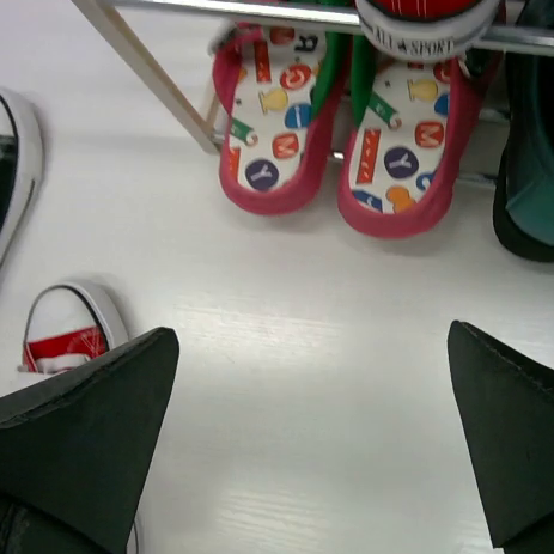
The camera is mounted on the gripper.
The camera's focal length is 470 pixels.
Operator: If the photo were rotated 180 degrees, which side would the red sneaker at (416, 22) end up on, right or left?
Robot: left
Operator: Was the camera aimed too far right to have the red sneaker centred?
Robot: no
